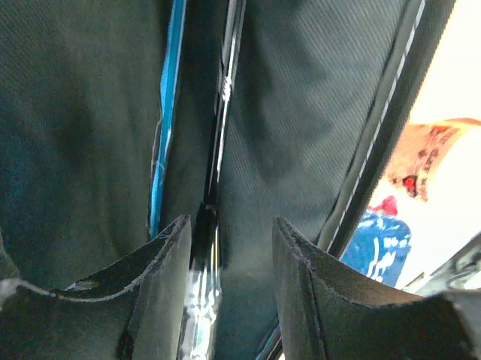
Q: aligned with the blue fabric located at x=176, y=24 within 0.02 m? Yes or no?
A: No
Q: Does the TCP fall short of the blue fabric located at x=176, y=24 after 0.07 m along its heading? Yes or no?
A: Yes
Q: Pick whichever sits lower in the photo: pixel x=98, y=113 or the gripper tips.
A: The gripper tips
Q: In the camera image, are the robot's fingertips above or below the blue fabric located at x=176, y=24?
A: Below
